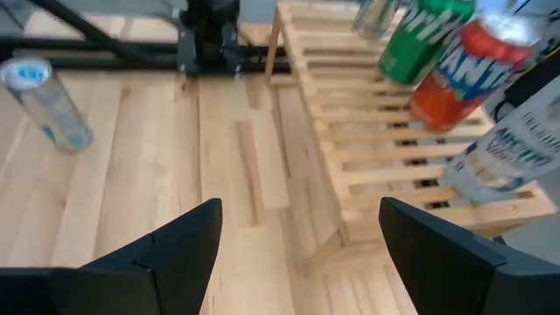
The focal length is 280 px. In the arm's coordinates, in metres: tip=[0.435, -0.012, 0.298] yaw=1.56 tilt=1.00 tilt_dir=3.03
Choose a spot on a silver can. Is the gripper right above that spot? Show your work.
Silver can: at (30, 79)
Where the gripper would land: below the image
Error right in the image ≈ -0.281 m
Error up in the image ≈ 0.223 m
Image right, in the arm's axes = (cos(yaw), sin(yaw)) = (cos(1.56), sin(1.56)) = (0.011, 1.000)
Image up, in the arm's axes = (-sin(yaw), cos(yaw)) = (-1.000, 0.011)
Move = error right × image right + error up × image up = -0.281 × (0.011, 1.000) + 0.223 × (-1.000, 0.011) = (-0.226, -0.279) m
New position = tip + move = (0.435, -0.012) + (-0.226, -0.279) = (0.209, -0.291) m
Length of the move = √((-0.226)² + (-0.279)²) = 0.359 m
Lined up (within 0.02 m)? 0.359 ≥ 0.02, so no
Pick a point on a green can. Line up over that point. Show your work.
Green can: at (434, 18)
Where the gripper would land: below the image
Error right in the image ≈ 0.164 m
Error up in the image ≈ 0.249 m
Image right, in the arm's axes = (cos(yaw), sin(yaw)) = (cos(1.56), sin(1.56)) = (0.011, 1.000)
Image up, in the arm's axes = (-sin(yaw), cos(yaw)) = (-1.000, 0.011)
Move = error right × image right + error up × image up = 0.164 × (0.011, 1.000) + 0.249 × (-1.000, 0.011) = (-0.247, 0.167) m
New position = tip + move = (0.435, -0.012) + (-0.247, 0.167) = (0.188, 0.155) m
Length of the move = √((-0.247)² + 0.167²) = 0.298 m
Lined up to begin with (within 0.02 m)? 0.298 ≥ 0.02, so no
